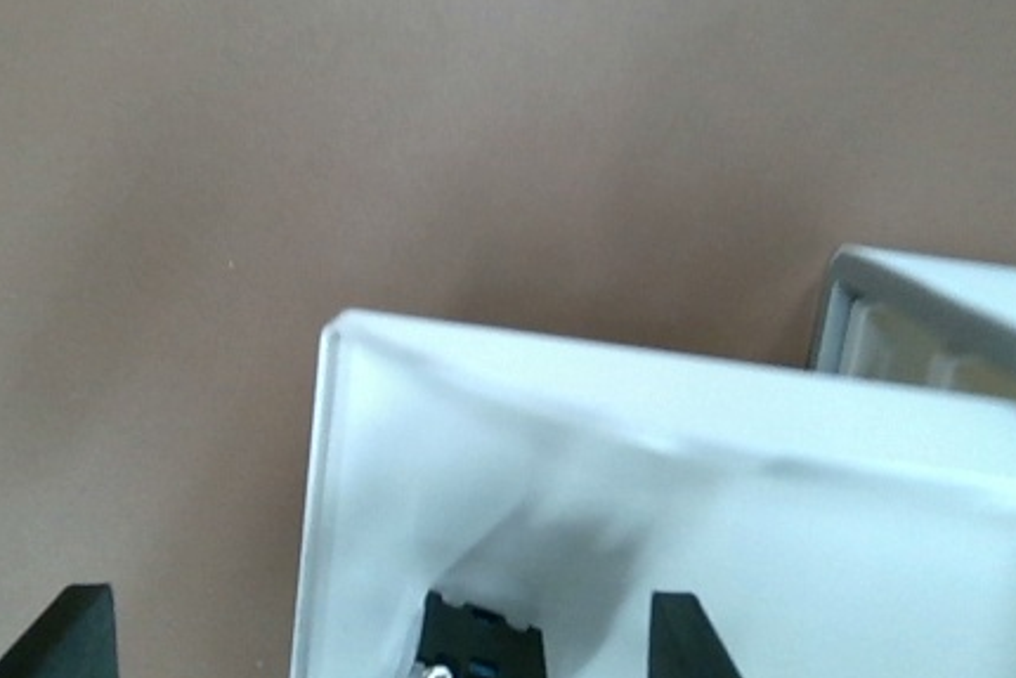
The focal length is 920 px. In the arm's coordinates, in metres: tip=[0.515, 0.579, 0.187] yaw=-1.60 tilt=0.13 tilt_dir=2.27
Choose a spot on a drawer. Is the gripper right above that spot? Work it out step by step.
Drawer: at (681, 518)
Where the gripper would land: (417, 517)
Offset right in the picture ~ 0.056 m
Offset up in the picture ~ 0.005 m
Picture right, in the arm's axes = (cos(yaw), sin(yaw)) = (cos(-1.60), sin(-1.60)) = (-0.029, -1.000)
Picture up, in the arm's axes = (-sin(yaw), cos(yaw)) = (1.000, -0.029)
Move = offset right * picture right + offset up * picture up = 0.056 * (-0.029, -1.000) + 0.005 * (1.000, -0.029) = (0.003, -0.056) m
Goal = tip + move = (0.515, 0.579) + (0.003, -0.056) = (0.518, 0.523) m
Distance to move = sqrt(0.003**2 + (-0.056)**2) = 0.056 m
Lined up (within 0.02 m)? 0.056 >= 0.02, so no
